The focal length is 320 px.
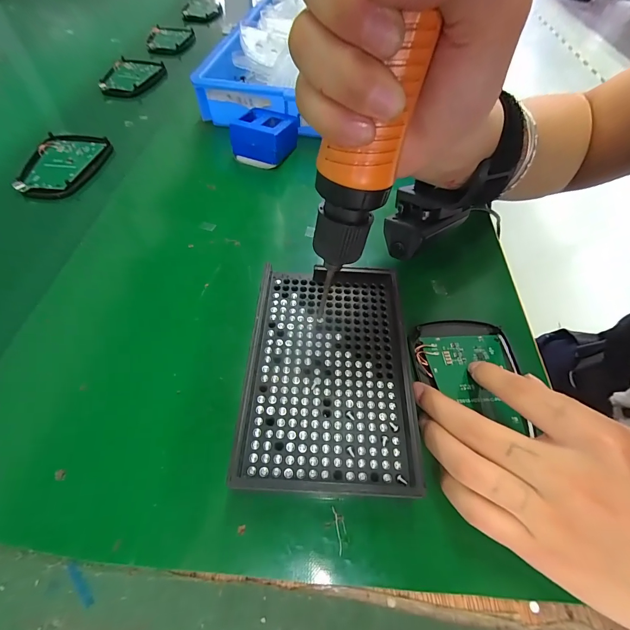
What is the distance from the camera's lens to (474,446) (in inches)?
5.88

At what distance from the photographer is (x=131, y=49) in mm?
499

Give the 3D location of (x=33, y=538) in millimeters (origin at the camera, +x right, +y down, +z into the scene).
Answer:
(-129, 102, 148)

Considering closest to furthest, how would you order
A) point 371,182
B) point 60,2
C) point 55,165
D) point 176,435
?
point 371,182, point 176,435, point 55,165, point 60,2

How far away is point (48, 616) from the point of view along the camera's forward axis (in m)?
0.136

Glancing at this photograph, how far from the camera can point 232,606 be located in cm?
13.9

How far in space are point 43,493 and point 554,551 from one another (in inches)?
9.28

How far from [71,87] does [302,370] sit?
2.796 ft

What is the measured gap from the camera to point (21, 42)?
23.25 inches

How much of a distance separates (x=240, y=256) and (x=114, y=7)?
786 millimetres

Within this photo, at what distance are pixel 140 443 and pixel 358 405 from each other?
0.402 ft

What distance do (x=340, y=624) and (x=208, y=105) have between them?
42.7 cm

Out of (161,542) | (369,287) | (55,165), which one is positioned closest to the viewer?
(161,542)

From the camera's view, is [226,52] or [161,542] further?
[226,52]

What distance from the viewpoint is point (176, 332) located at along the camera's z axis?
0.707ft

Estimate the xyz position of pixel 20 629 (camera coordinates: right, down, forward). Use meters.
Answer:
(-0.121, 0.129, 0.133)

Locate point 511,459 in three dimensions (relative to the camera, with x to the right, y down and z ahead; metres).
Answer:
(0.087, 0.064, 0.143)

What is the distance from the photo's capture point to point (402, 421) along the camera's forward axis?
0.566 ft

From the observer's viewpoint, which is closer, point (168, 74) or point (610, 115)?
point (610, 115)

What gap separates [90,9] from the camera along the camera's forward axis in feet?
2.042

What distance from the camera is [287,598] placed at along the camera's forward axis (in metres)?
0.142

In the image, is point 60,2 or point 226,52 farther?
point 60,2

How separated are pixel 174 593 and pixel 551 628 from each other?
16.4cm
